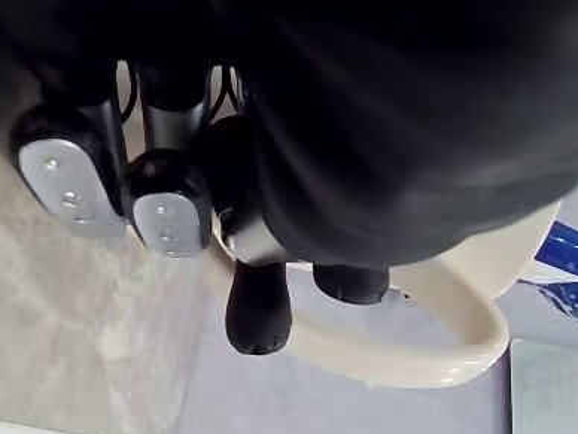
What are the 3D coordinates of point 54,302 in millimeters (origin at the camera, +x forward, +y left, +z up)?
(143, 80, -29)

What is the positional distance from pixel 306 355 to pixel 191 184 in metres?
0.070

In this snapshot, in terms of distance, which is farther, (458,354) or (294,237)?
(458,354)

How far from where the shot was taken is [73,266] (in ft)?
0.493

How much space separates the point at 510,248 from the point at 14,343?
15.6cm

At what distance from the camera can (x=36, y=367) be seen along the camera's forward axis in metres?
0.143

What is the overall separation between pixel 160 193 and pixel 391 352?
0.272 ft

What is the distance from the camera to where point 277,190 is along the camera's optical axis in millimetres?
81

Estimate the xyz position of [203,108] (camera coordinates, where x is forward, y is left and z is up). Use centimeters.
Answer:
(10.2, 1.9, 2.4)

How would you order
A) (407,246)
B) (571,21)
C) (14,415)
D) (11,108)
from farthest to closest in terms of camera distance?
(14,415)
(11,108)
(407,246)
(571,21)

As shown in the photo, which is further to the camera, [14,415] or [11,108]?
[14,415]

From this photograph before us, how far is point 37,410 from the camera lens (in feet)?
0.496

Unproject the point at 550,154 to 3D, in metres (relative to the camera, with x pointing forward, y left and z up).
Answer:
(0.066, -0.034, 0.008)

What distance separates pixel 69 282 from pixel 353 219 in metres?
0.116

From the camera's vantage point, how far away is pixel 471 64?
0.177ft

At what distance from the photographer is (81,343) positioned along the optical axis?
0.557ft

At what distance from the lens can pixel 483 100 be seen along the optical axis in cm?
5.7

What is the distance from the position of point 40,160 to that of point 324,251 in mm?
60

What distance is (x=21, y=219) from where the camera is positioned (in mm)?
119

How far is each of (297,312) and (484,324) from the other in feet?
0.194

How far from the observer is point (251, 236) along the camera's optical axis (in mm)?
100

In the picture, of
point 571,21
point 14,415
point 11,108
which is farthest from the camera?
point 14,415
